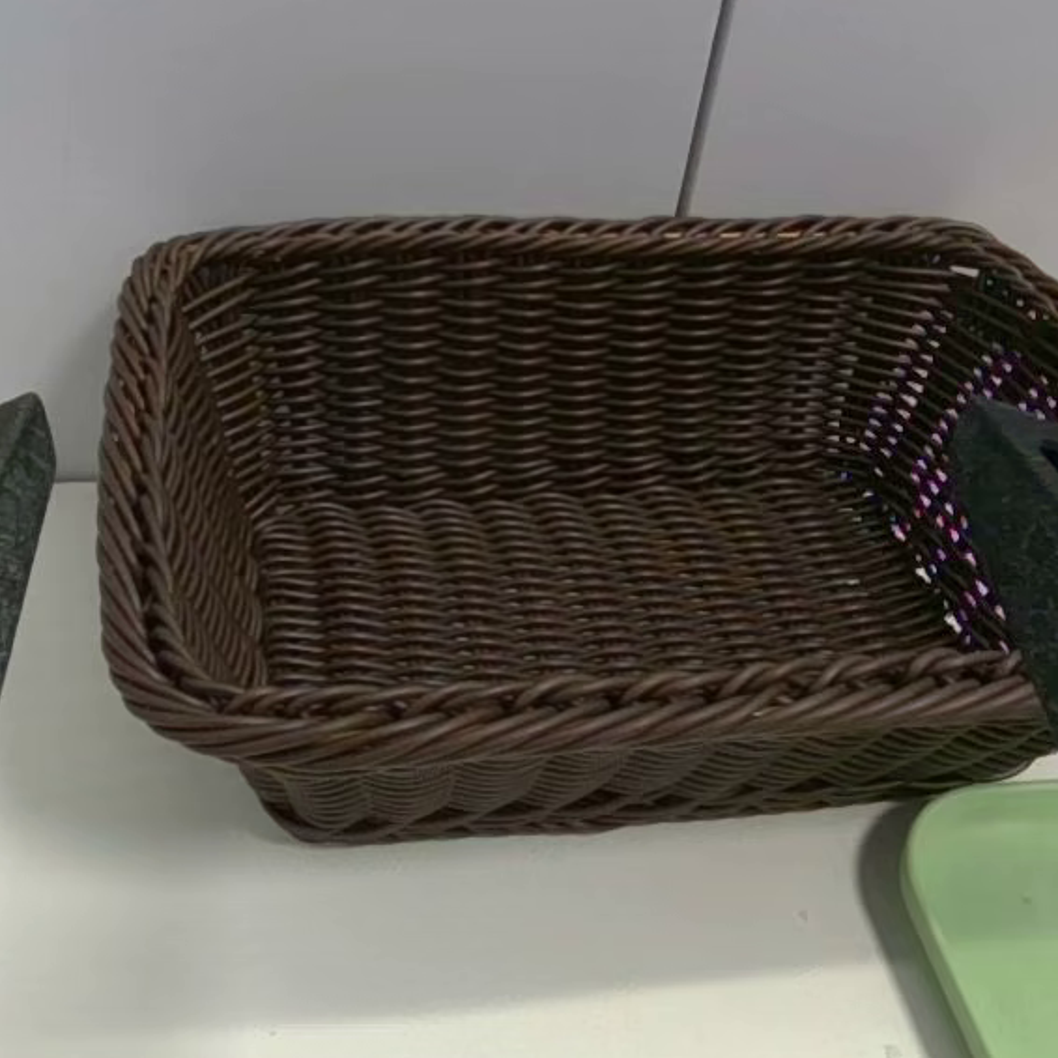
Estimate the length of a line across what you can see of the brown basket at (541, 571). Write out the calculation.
Actual size: about 18.8 cm
Opposite edges: (692, 222), (722, 813)
Apparent size = sqrt((722 - 692)^2 + (813 - 222)^2) = 592 px
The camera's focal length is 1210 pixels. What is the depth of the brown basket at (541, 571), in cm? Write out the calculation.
Depth = focal length * actual size / apparent size = 1210 * 18.8 / 592 = 38.4 cm
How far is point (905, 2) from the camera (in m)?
0.370
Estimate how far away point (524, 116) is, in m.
0.382
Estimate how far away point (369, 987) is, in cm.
31.1
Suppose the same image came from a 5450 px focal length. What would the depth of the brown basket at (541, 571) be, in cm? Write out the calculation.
Depth = focal length * actual size / apparent size = 5450 * 18.8 / 592 = 173.1 cm
